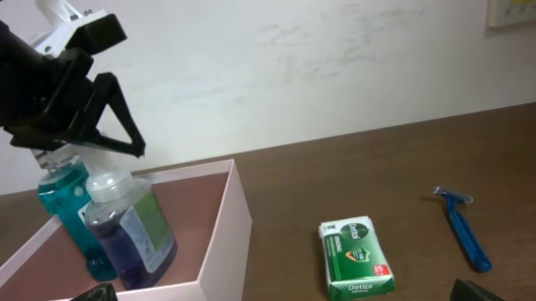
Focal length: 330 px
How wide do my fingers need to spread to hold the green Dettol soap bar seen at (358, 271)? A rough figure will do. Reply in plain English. Width-wise, the green Dettol soap bar seen at (358, 271) comes in at 5 centimetres.
